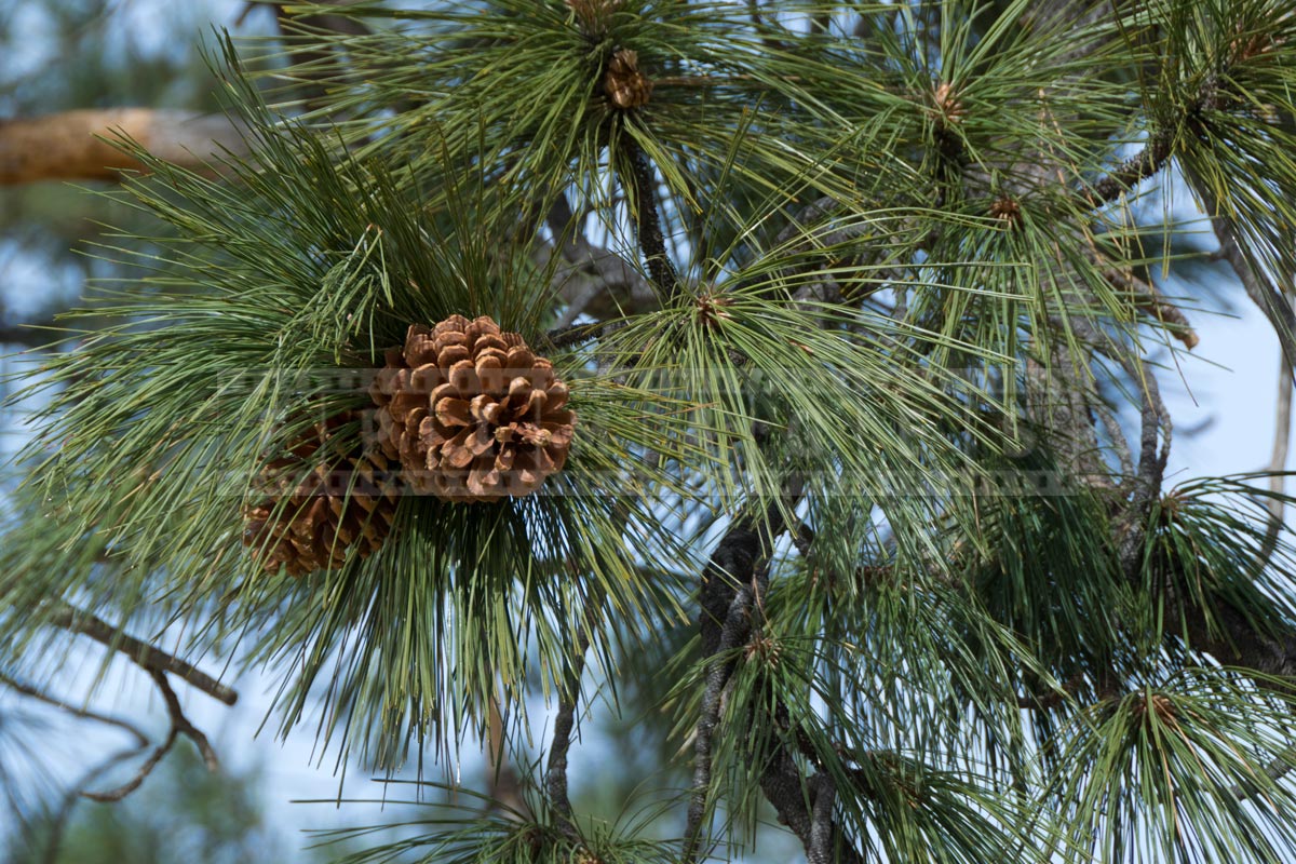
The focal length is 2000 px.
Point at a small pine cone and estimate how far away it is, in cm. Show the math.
Position in the image: (471, 410)
Edge pixels: (388, 364), (564, 460)
Apparent span = sqrt((564 - 388)^2 + (460 - 364)^2) = 200 px
Physical span ≈ 9.5 cm
Distance from the camera = focal length * physical span / apparent span = 2000 * 9.5 / 200 = 95.0 cm
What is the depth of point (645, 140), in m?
1.129
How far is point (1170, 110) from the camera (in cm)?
112.8
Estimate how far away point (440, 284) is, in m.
0.984
